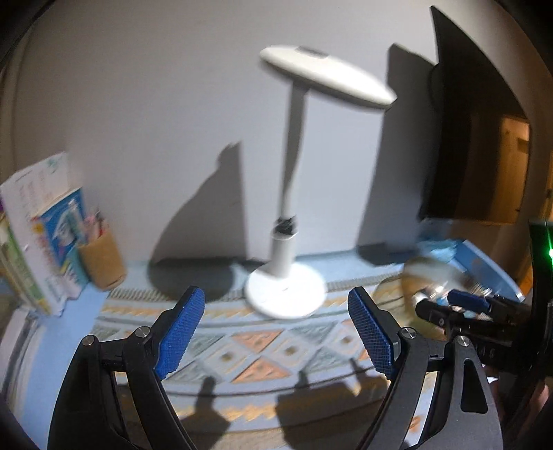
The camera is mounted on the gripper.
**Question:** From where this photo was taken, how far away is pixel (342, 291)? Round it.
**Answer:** 42 cm

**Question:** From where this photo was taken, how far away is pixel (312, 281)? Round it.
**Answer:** 42 cm

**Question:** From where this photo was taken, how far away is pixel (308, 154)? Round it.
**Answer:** 39 cm

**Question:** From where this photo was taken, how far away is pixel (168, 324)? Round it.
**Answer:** 8 cm

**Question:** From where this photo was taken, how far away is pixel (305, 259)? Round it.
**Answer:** 50 cm

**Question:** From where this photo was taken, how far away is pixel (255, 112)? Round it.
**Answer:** 34 cm

